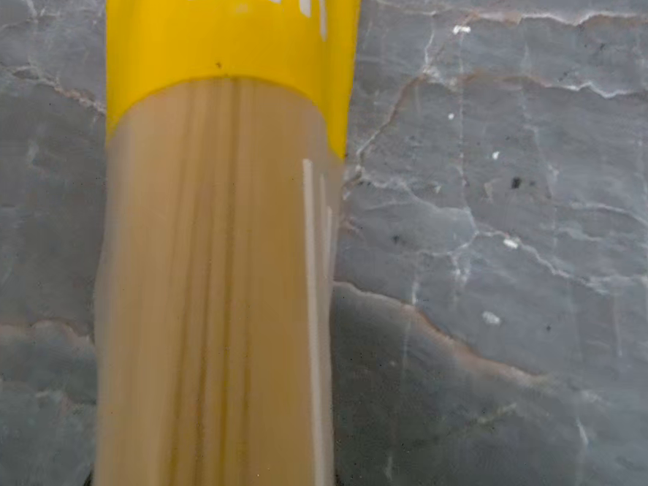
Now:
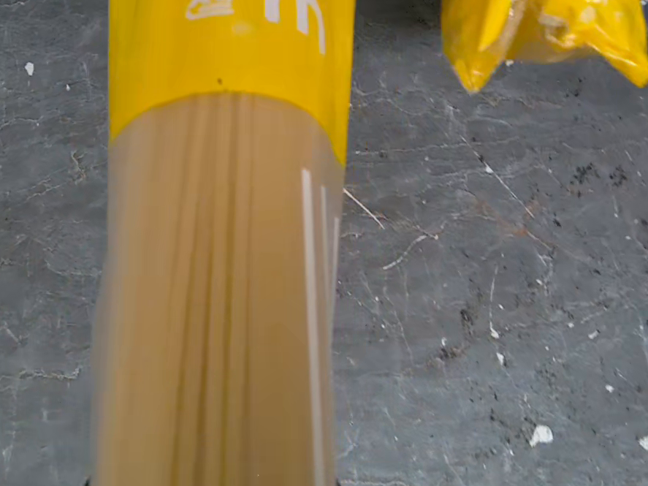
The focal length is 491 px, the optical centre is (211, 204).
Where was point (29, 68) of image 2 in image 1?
out of view
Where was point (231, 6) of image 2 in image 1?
moved
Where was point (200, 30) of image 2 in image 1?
moved
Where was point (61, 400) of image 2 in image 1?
[71, 141]
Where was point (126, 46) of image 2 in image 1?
moved
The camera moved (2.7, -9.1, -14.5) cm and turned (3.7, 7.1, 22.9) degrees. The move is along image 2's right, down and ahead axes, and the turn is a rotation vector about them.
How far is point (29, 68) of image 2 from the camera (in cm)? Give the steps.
Same point in image 1: out of view, so can't triangulate
Depth by eye: about 35.2 cm
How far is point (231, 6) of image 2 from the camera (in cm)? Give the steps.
Same point in image 1: it moved, so can't triangulate
Depth by eye: about 9.7 cm
